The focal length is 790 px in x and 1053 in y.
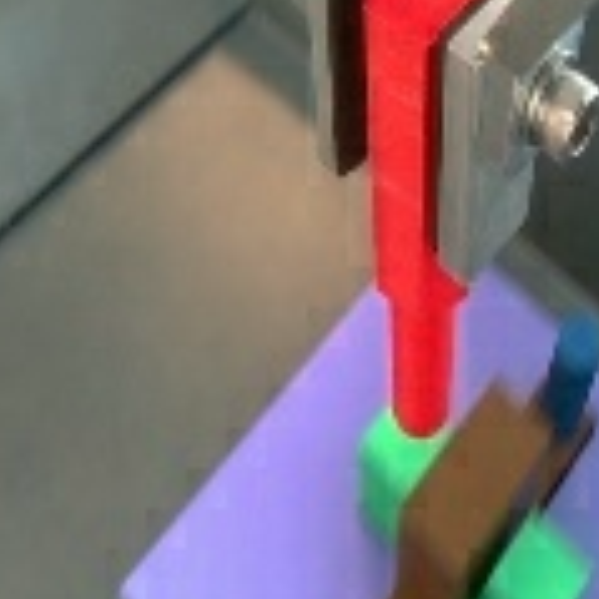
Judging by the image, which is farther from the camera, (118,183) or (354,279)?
(118,183)

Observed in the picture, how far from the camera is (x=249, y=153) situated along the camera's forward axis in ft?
1.822

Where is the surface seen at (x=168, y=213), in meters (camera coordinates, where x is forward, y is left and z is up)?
(0.538, 0.086, 0.042)

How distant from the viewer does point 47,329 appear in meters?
0.505

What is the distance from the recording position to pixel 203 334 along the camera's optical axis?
0.493 meters

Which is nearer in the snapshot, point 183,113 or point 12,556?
point 12,556

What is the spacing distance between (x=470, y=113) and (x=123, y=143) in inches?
18.82

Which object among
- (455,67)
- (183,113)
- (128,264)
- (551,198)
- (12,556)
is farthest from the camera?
(183,113)

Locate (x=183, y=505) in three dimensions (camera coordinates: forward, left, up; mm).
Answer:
(445, 64, -87)

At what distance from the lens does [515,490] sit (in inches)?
11.58

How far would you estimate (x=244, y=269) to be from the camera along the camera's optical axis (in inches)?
20.18

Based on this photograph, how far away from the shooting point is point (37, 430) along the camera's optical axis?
474 millimetres

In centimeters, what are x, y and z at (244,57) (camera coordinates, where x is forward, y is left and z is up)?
(59.6, 4.0, 13.4)

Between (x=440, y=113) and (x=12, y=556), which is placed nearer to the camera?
(x=440, y=113)

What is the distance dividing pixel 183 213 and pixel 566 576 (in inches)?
12.73

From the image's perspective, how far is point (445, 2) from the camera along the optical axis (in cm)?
12.1

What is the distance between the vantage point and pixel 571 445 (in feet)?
1.224

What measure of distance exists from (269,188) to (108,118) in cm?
12.3

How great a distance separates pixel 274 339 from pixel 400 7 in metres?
0.370

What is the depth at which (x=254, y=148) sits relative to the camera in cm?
55.6

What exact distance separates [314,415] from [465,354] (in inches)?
3.23

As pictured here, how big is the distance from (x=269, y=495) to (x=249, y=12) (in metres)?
0.334

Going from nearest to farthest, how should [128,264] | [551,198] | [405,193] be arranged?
[405,193] < [551,198] < [128,264]
